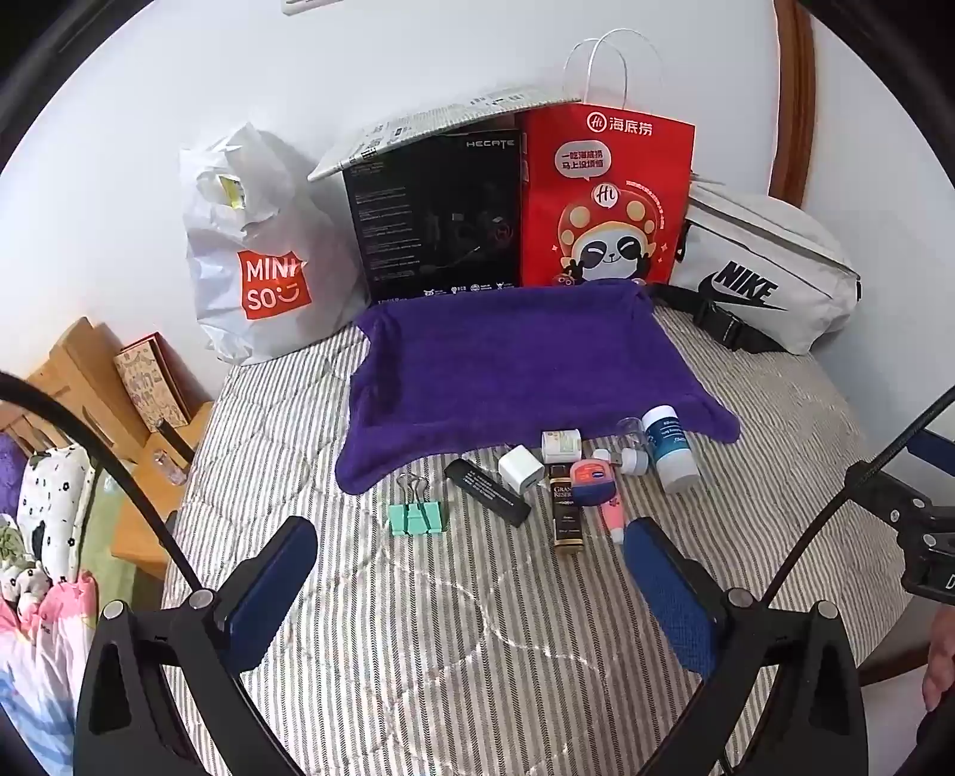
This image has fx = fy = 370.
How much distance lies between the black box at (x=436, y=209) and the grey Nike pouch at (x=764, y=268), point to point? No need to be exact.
around 45 centimeters
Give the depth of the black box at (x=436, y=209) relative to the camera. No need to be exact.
around 39 centimeters
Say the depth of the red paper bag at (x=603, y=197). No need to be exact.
around 38 centimeters
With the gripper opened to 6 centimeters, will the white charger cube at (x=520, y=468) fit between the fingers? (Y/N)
Y
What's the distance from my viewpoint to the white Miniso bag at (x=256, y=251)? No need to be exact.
around 31 centimeters
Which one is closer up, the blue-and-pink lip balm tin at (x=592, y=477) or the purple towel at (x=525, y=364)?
the blue-and-pink lip balm tin
